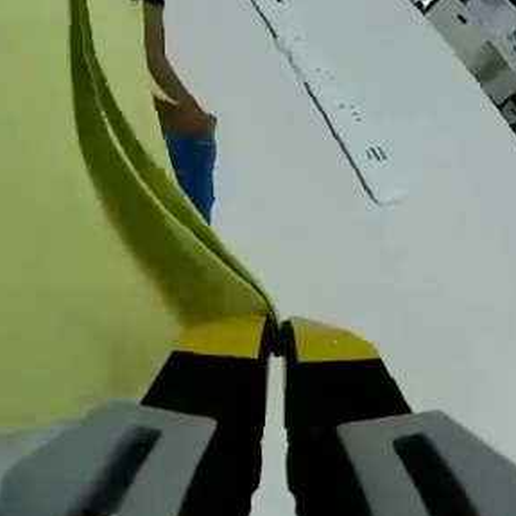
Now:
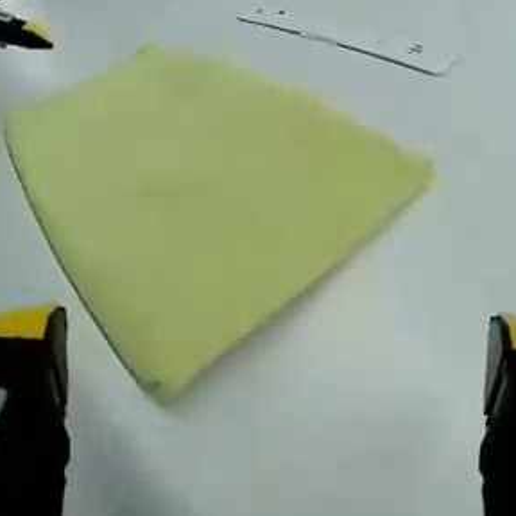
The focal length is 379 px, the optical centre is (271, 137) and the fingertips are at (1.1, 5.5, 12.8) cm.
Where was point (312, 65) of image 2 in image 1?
[259, 89]
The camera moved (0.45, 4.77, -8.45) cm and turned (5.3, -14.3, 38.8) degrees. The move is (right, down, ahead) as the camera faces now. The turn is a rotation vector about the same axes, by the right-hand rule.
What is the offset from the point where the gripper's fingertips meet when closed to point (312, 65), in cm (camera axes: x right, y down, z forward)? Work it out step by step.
Same point in image 1: (259, 89)
Lens distortion: small
With the camera's turn undone = (259, 89) rotated by (-5.3, 14.3, -38.8) degrees = (331, 109)
Shift in y = 109 − 65 = 44 px
Pixels from centre = 109 − 137 = -28 px
Depth = (focal length × move down − pixels from centre × move ahead) ÷ shift = (379 × 4.77 − (-28) × (-8.45)) ÷ 44 = (1807.83 − 236.6) ÷ 44 = 1571.23 ÷ 44 = 35.7 cm
Right of the camera ≈ 4.0 cm
Down from the camera ≈ -6.9 cm
Offset = (right, down, depth) − fingertips = (4.0, -6.9, 35.7) − (1.1, 5.5, 12.8) = (2.9, -12.4, 22.9) cm
Would closing now pinch that exact spot? no
